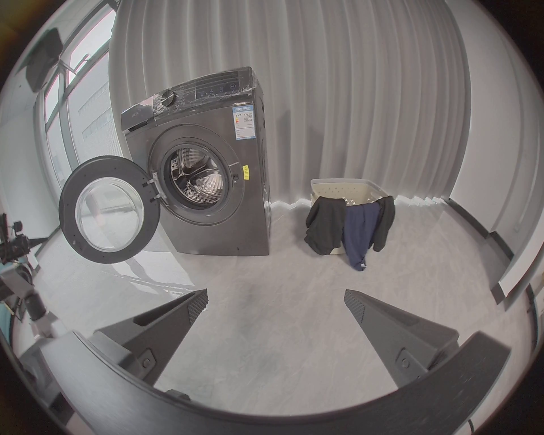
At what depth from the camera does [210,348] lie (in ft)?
1.410

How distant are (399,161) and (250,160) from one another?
4.353 ft

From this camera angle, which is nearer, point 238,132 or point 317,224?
point 238,132

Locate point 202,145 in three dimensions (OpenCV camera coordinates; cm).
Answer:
(-25.5, -26.6, 47.9)

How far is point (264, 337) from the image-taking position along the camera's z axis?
474 mm

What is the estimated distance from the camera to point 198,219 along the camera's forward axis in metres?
0.672

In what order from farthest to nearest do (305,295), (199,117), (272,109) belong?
(272,109), (305,295), (199,117)

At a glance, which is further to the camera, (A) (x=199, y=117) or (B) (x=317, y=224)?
(B) (x=317, y=224)

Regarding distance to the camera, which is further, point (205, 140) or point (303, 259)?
point (303, 259)

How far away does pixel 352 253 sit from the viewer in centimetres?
67.0

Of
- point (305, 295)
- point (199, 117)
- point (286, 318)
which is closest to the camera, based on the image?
point (199, 117)

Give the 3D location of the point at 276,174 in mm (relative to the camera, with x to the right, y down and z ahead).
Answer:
(37, -346, 1147)

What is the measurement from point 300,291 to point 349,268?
294mm

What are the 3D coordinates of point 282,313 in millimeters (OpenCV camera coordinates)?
(43, 402, 554)

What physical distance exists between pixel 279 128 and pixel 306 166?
0.356 metres

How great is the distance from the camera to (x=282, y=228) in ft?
3.330

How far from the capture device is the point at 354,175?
111.1 centimetres

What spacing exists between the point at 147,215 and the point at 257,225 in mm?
513

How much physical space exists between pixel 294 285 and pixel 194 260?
23.64 inches

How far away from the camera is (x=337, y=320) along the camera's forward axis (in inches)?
19.67

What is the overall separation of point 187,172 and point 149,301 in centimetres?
78.0

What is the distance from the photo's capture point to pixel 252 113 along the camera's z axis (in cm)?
41.3

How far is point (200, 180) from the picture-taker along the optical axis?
0.864 m
